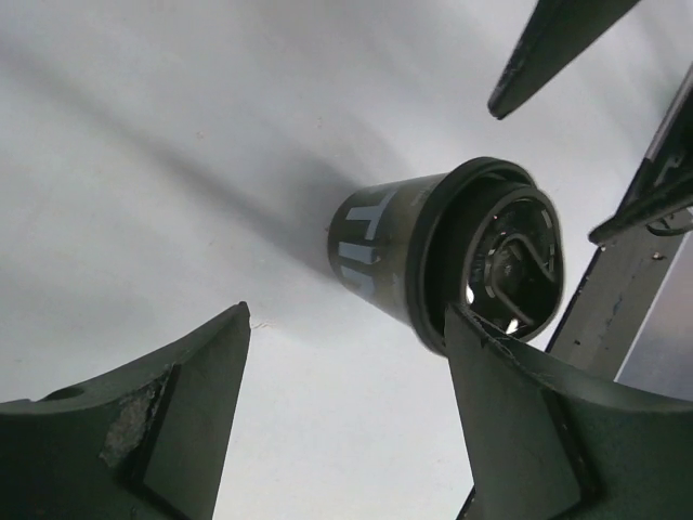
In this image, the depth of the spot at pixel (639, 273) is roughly 423 millimeters.
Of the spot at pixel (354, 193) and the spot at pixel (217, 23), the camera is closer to the spot at pixel (217, 23).
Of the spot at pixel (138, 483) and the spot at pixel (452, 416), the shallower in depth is the spot at pixel (138, 483).
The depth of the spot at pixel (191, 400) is 95 millimeters.
